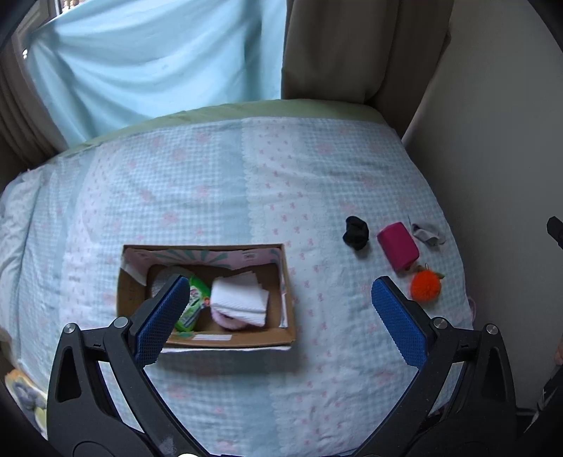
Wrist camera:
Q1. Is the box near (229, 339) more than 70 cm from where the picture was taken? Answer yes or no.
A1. No.

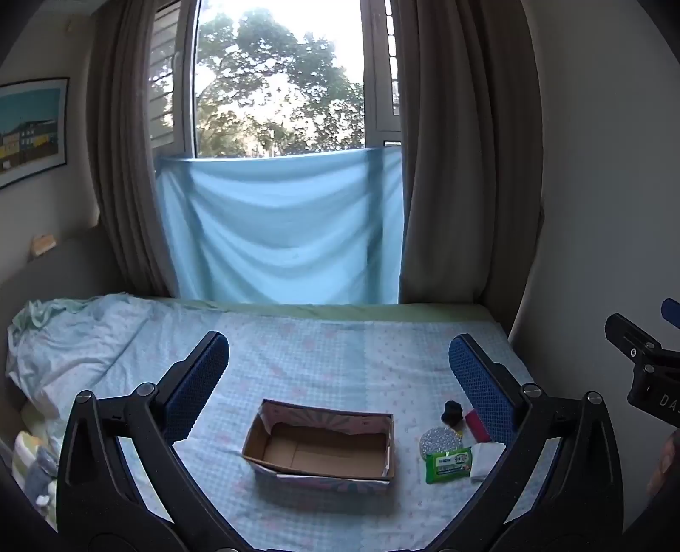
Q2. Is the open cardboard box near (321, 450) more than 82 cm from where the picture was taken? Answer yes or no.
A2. No.

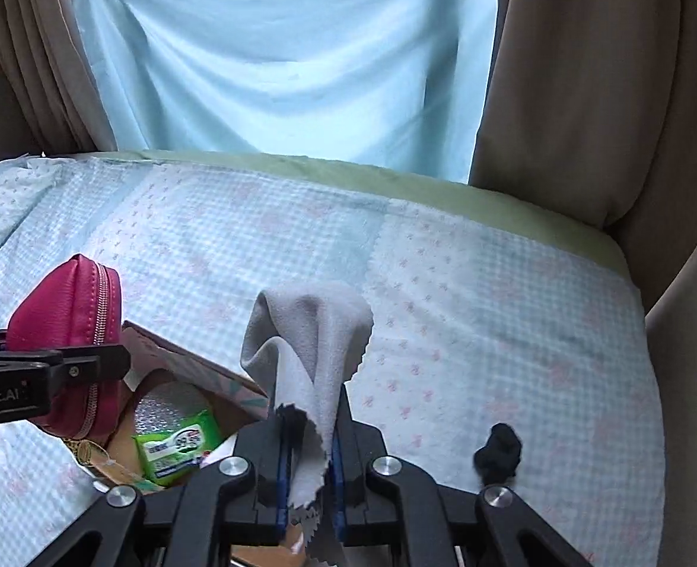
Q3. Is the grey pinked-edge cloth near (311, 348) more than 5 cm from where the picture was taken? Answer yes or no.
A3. Yes.

